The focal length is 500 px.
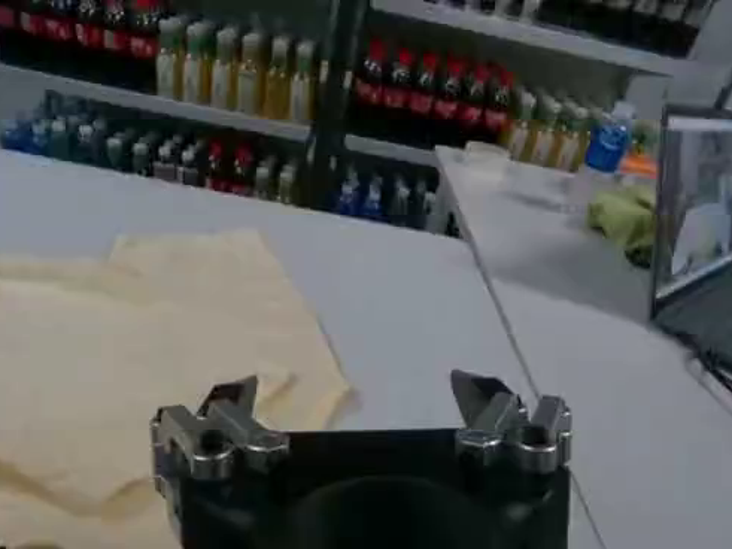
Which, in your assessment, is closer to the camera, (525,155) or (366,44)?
(366,44)

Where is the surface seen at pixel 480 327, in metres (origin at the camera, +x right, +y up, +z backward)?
(0.120, -0.056, -0.525)

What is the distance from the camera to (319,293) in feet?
1.681

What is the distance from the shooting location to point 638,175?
1.036 meters

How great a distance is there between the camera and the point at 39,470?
273 millimetres

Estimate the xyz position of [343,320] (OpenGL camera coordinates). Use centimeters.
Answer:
(-2.2, -4.4, -48.0)

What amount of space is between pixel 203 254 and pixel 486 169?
2.516ft

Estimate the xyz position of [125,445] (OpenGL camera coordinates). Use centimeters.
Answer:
(-15.2, -10.8, -30.2)

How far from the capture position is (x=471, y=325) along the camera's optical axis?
1.721 feet

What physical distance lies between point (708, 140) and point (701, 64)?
34.28 inches

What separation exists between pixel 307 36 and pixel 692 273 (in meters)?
1.321

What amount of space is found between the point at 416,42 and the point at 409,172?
0.389 m

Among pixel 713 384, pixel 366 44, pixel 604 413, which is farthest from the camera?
pixel 366 44

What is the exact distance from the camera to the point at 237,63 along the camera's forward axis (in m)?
1.327

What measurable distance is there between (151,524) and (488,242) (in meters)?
0.593

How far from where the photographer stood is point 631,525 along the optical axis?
0.339 metres

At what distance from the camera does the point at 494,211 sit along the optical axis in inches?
34.66

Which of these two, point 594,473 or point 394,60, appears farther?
point 394,60

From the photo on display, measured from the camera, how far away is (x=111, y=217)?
0.555 metres

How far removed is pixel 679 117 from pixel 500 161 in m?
0.524

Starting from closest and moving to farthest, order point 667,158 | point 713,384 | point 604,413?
point 604,413 < point 713,384 < point 667,158

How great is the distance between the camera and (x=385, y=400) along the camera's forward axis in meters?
0.394

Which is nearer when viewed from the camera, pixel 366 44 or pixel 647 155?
pixel 366 44
